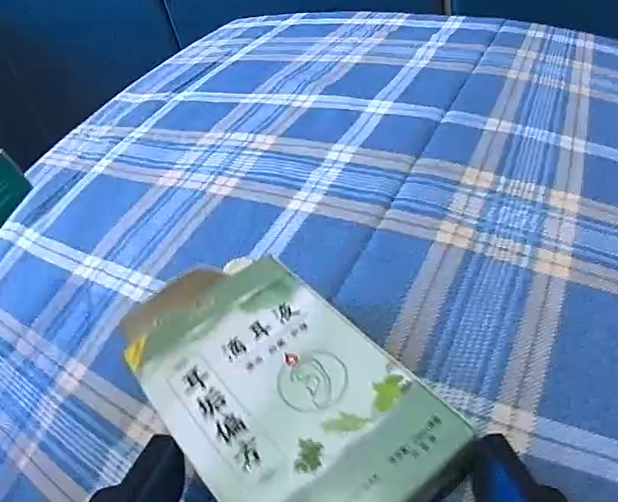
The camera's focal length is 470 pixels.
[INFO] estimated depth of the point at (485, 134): 21.6 cm
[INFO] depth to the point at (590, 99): 22.8 cm
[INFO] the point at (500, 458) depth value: 9.2 cm
